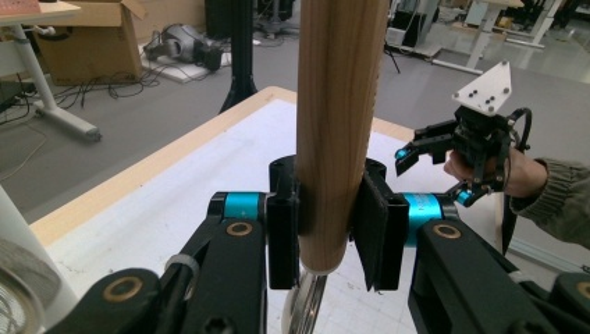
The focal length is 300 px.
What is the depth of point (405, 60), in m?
3.15
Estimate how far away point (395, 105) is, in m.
2.23
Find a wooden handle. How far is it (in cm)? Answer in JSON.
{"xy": [343, 24], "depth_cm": 6.5}
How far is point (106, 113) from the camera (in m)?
1.77
